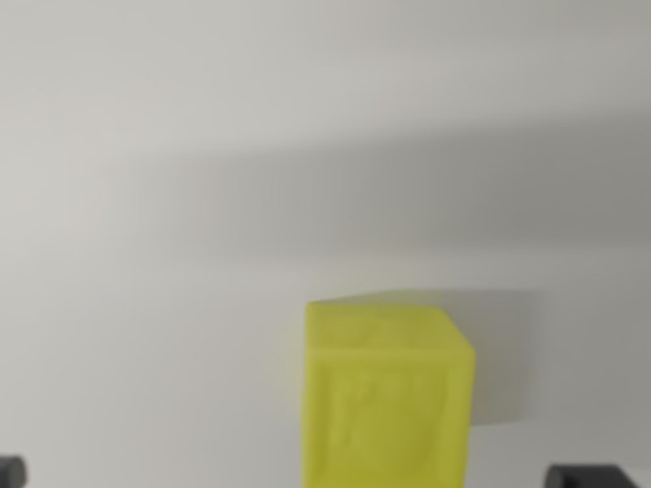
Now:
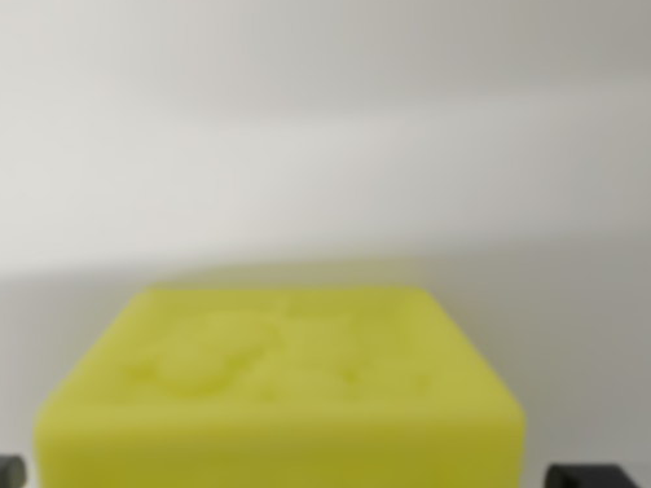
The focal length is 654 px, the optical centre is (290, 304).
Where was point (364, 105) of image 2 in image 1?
[414, 222]
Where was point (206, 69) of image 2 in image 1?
[345, 206]
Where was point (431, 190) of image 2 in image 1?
[443, 260]
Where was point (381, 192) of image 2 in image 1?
[420, 260]
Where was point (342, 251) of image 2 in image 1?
[401, 286]
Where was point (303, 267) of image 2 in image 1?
[383, 293]
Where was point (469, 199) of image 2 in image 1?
[460, 264]
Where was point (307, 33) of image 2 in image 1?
[390, 192]
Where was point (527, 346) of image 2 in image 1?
[487, 333]
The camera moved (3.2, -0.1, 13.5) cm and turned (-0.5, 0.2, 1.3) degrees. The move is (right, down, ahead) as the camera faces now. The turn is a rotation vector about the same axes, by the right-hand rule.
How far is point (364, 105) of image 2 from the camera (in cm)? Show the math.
Same point in image 1: (414, 222)
Lens distortion: small
Corrected for the turn = (414, 222) rotated by (0.5, -0.2, -1.3) degrees = (410, 213)
Parallax in y = 213 − 105 = 108 px
Pixels from centre = 213 − 304 = -91 px
Depth = (focal length × move down − pixels from centre × move ahead) / parallax = (654 × (-0.1) − (-91) × 13.5) / 108 = (-65.4 − (-1228.5)) / 108 = 1163.1 / 108 = 10.8 cm
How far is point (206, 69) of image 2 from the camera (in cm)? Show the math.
Same point in image 1: (345, 206)
Lens distortion: small
Corrected for the turn = (345, 206) rotated by (0.5, -0.2, -1.3) degrees = (340, 199)
Parallax in x = 340 − 206 = 134 px
Pixels from centre = 340 − 290 = 50 px
Depth = (focal length × move right − pixels from centre × move ahead) / parallax = (654 × 3.2 − 50 × 13.5) / 134 = (2092.8 − 675) / 134 = 1417.8 / 134 = 10.6 cm
